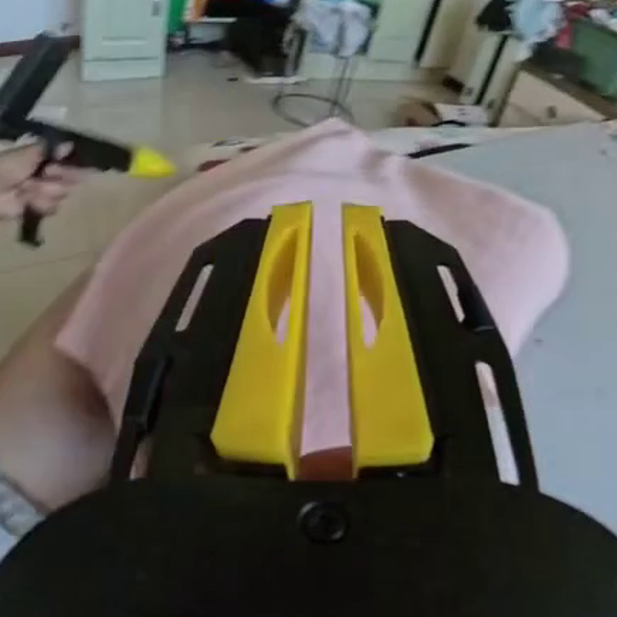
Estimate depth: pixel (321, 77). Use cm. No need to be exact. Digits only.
238
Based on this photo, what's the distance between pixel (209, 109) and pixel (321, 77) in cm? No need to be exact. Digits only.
98
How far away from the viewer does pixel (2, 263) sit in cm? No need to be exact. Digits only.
101
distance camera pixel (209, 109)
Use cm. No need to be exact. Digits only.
184
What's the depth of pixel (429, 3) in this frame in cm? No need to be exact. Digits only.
226
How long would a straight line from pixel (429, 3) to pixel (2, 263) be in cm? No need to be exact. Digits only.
304
